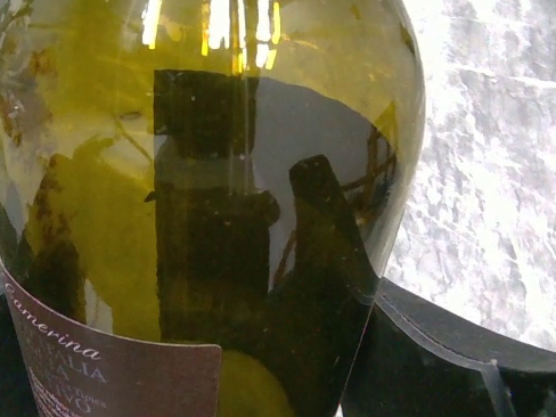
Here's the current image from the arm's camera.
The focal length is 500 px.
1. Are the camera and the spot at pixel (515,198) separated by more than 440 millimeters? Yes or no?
No
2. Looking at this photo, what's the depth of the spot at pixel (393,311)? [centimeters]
10.0 centimeters
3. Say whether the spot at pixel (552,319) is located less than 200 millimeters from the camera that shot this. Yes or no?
No
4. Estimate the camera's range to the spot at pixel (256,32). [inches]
2.4 inches
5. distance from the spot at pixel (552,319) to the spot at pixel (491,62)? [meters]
0.150 meters
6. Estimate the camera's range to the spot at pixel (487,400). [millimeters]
66 millimeters
